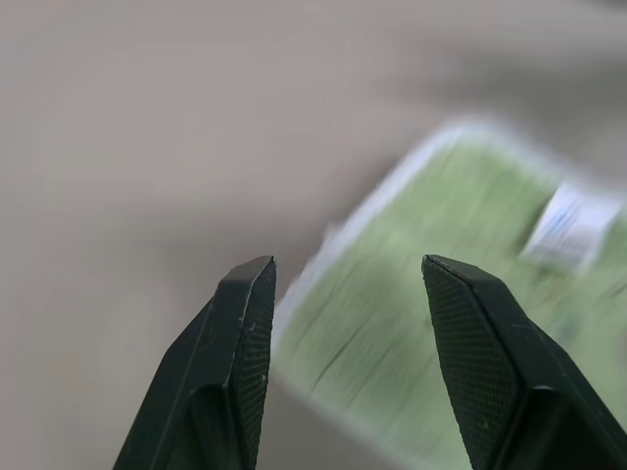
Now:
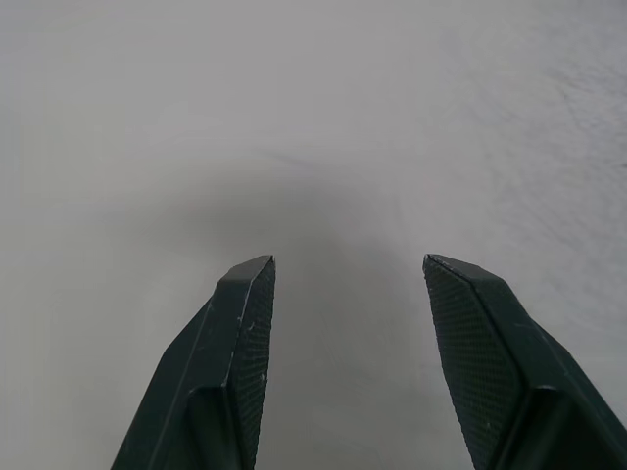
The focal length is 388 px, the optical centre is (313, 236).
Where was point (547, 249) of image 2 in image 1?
hidden
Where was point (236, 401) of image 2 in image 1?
on the gripper
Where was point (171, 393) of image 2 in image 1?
on the gripper
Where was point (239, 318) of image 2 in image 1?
on the gripper
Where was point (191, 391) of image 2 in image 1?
on the gripper
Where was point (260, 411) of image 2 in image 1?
on the gripper
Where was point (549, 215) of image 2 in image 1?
hidden
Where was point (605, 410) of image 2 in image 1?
on the gripper
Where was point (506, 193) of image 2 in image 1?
hidden
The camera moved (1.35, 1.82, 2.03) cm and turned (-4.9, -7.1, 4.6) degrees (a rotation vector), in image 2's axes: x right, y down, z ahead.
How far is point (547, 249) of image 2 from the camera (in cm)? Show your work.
Match in image 1: hidden, so can't triangulate
Depth ≈ 14.6 cm
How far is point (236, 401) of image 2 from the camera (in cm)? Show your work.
Match in image 1: it moves with the camera, so can't triangulate
Depth ≈ 6.2 cm
